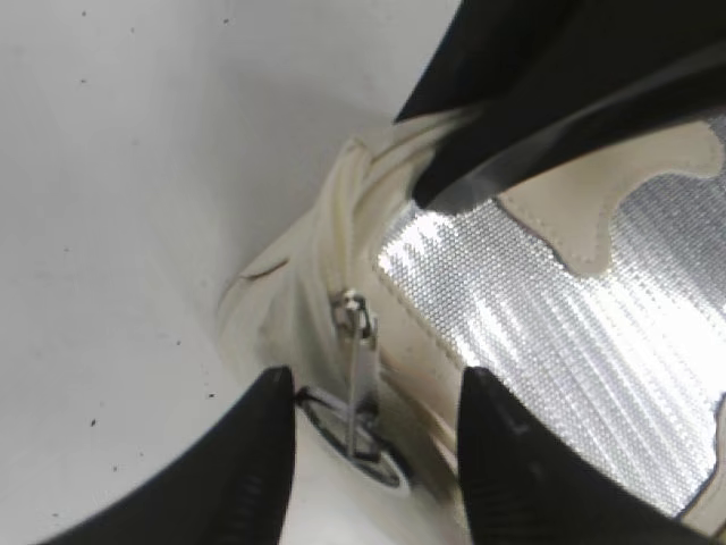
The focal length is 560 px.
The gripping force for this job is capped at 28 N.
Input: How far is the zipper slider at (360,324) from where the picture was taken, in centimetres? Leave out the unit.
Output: 11.5
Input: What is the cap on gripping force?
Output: The gripping force is capped at 28 N.
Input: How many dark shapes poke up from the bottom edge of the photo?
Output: Two dark shapes
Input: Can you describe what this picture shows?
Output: Black gripper parts are close to a beige fabric item with a shiny metal pull and a silvery textured panel, lying on a pale speckled surface.
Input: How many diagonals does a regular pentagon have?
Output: A regular pentagon has five diagonals.
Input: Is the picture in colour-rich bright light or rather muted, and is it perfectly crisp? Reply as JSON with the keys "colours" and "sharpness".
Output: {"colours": "muted", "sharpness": "somewhat soft"}
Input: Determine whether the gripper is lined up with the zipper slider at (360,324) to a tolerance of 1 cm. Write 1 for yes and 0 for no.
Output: 0
